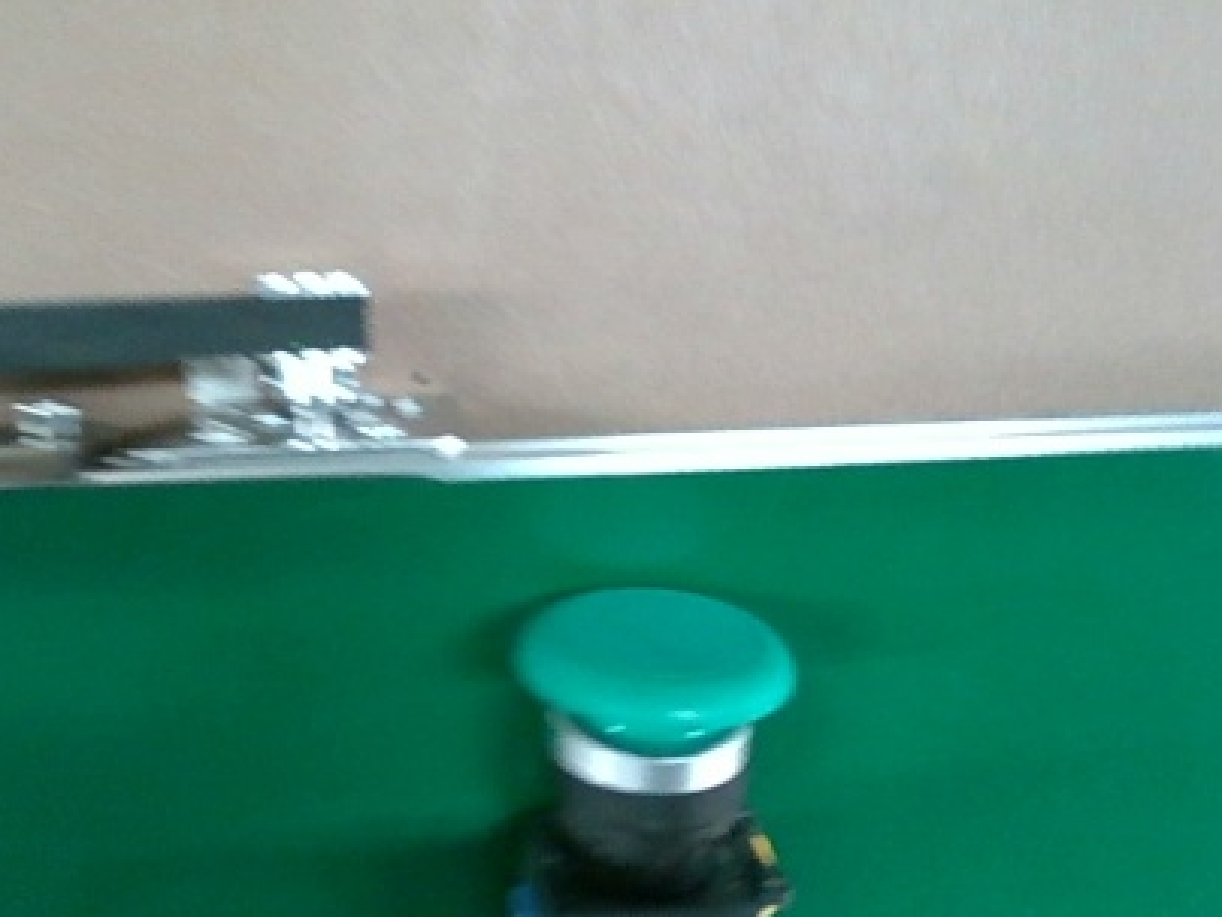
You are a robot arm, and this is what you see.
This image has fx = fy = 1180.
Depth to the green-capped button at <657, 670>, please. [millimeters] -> Roughly 172 mm.
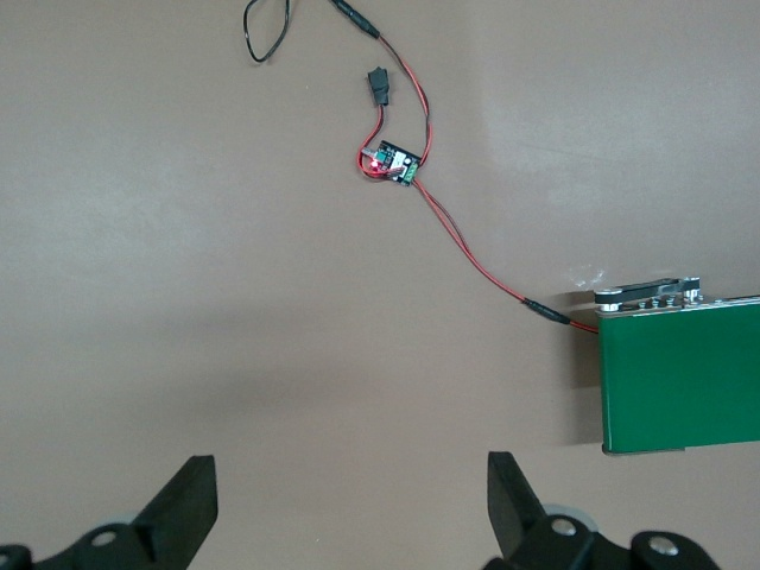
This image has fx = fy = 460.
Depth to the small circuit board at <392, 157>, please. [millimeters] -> Roughly 514 mm.
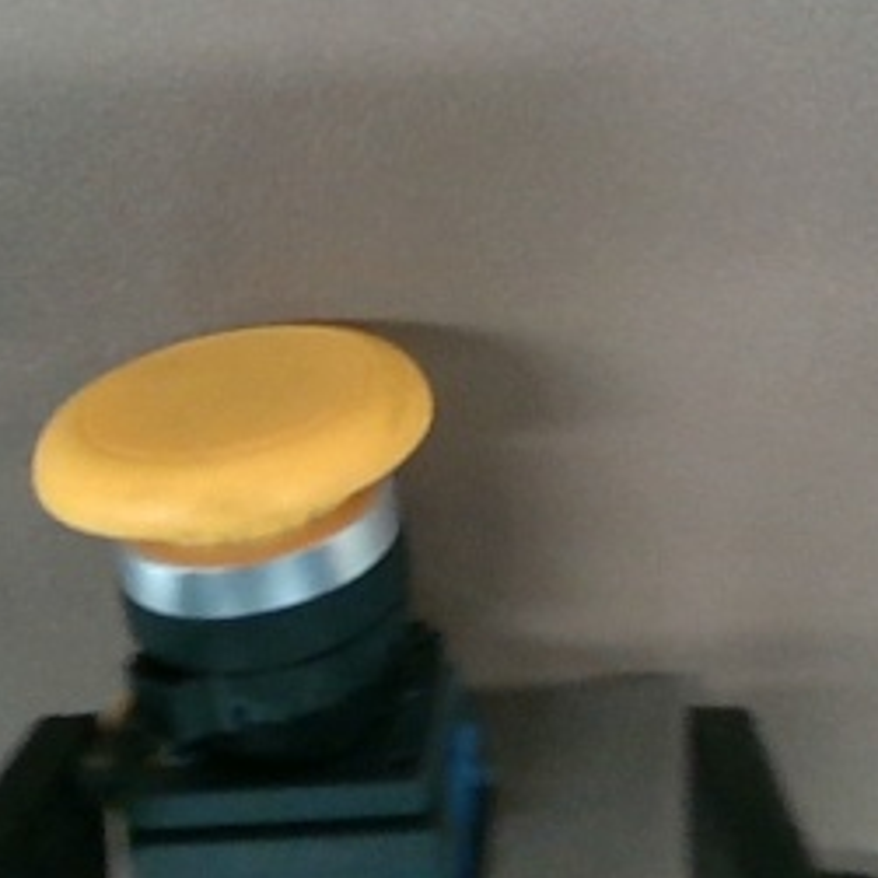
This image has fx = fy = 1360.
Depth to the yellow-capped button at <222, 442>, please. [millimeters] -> Roughly 125 mm.
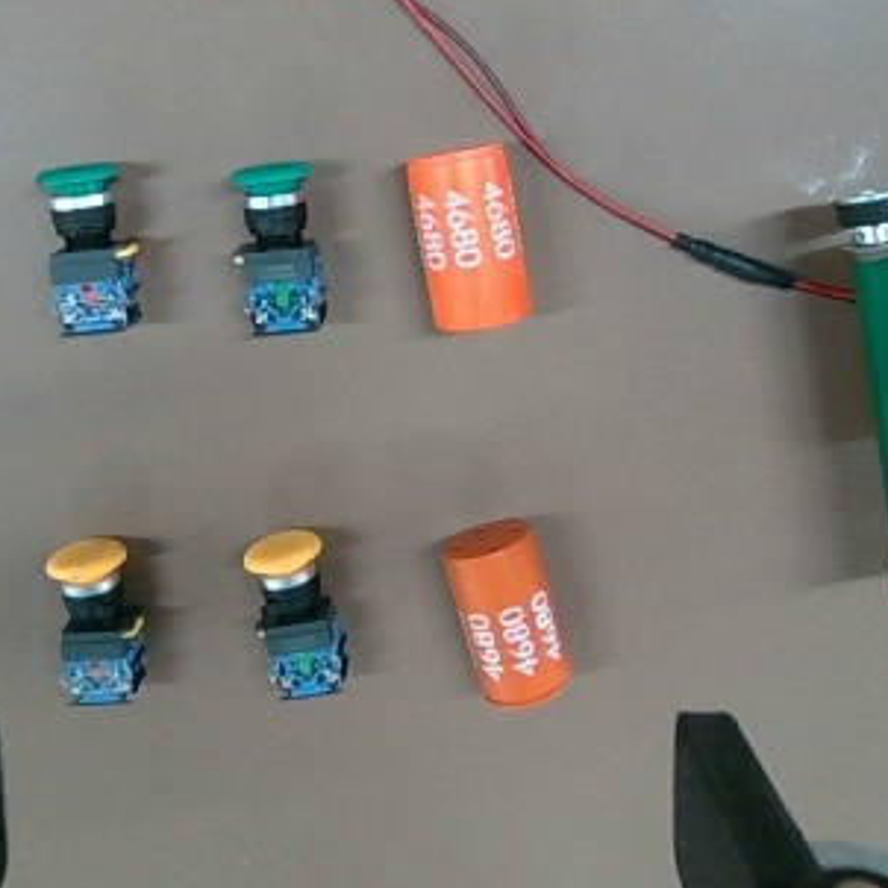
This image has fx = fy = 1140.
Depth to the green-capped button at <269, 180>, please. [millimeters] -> Roughly 516 mm.
